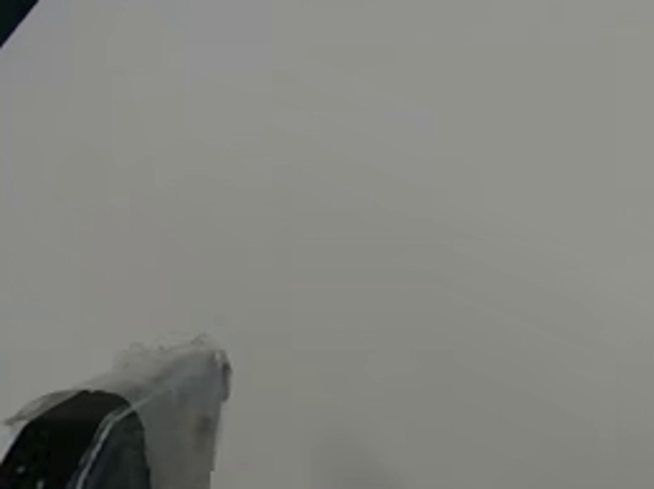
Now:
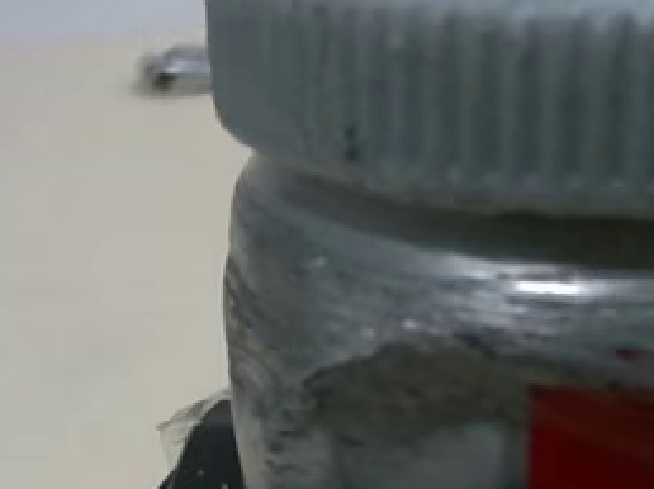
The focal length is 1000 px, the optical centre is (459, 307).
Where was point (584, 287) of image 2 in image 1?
out of view
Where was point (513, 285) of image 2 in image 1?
out of view
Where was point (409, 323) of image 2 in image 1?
out of view
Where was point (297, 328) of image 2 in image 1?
out of view
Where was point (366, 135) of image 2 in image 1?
out of view
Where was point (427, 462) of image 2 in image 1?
out of view
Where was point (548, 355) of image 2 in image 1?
out of view
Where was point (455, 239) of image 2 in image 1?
out of view
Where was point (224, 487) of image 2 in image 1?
on the gripper
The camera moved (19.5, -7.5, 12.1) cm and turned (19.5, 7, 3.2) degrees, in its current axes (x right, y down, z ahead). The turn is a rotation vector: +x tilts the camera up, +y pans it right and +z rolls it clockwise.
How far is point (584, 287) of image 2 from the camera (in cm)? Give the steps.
Match in image 1: out of view, so can't triangulate
Depth by eye: about 5.4 cm
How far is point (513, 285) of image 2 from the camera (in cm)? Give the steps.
Match in image 1: out of view, so can't triangulate
Depth by eye: about 5.4 cm
